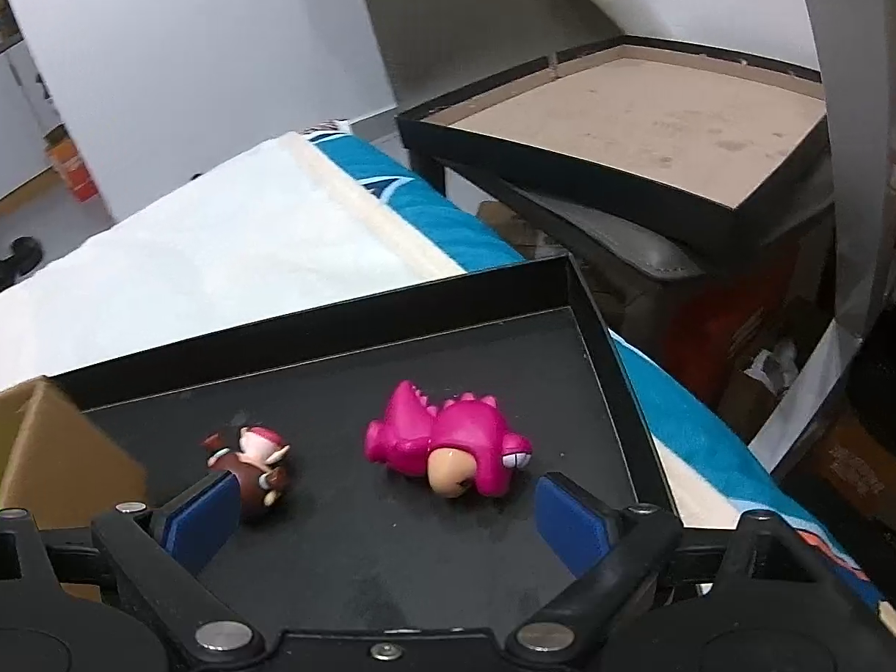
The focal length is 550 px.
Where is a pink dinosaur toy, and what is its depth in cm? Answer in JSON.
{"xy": [448, 439], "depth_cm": 21.2}
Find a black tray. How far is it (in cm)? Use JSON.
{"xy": [517, 296], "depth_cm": 28.2}
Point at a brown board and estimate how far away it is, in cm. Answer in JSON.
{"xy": [642, 119], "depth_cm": 46.7}
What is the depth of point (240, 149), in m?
1.466
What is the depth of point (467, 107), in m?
0.546
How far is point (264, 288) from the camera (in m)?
0.369
